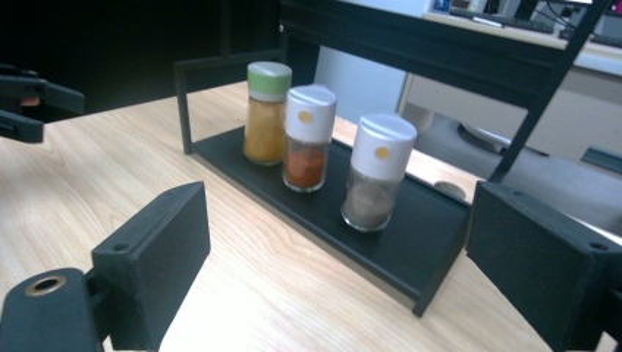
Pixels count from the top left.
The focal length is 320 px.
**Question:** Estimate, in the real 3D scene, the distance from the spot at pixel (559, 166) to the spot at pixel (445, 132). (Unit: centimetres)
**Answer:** 75.7 centimetres

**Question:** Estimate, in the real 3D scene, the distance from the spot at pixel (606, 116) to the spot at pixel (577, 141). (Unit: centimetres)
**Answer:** 12.8 centimetres

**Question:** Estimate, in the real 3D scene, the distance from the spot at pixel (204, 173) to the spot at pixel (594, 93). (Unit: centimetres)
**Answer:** 149.1 centimetres

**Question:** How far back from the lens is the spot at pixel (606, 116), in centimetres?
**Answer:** Estimated at 122.3 centimetres.

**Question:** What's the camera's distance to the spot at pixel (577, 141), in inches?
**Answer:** I'd estimate 51.5 inches.

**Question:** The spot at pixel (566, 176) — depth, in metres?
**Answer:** It's roughly 2.002 metres from the lens.

